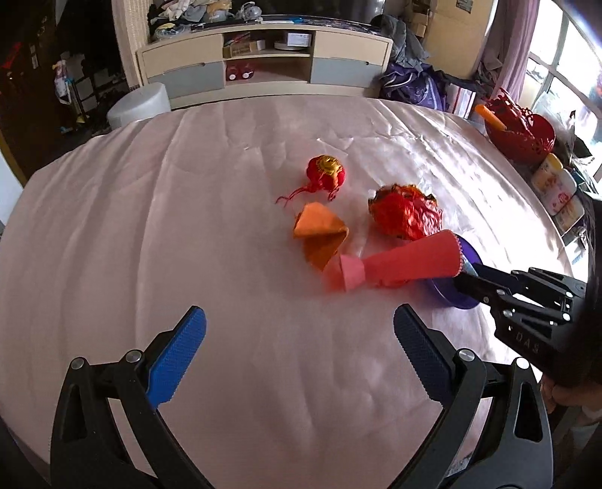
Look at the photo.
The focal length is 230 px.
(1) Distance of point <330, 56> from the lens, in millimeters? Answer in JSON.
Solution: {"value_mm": 1020}
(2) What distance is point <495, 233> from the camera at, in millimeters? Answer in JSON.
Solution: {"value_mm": 218}
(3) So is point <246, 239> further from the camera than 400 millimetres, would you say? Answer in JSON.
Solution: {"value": false}
